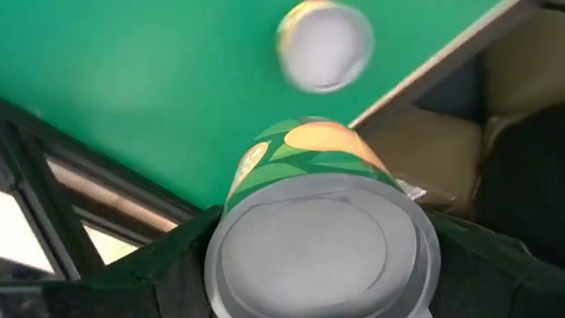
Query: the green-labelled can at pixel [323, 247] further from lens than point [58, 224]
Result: No
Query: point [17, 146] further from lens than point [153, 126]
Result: No
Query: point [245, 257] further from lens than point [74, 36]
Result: No
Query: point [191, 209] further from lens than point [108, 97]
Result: Yes
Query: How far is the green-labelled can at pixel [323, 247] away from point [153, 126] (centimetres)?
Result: 24.2 centimeters
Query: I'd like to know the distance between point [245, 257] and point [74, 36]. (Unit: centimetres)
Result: 23.3 centimeters
